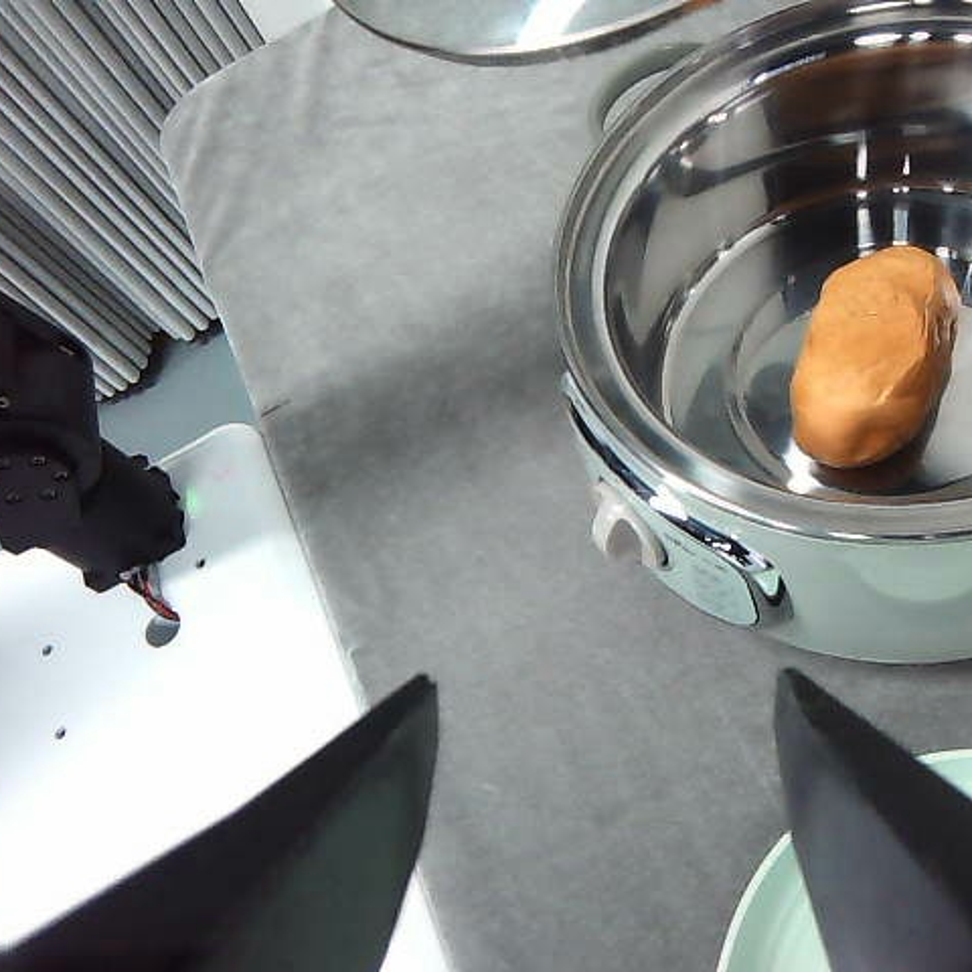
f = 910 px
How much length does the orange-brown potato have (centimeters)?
8.8cm
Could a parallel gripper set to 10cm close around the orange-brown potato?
yes
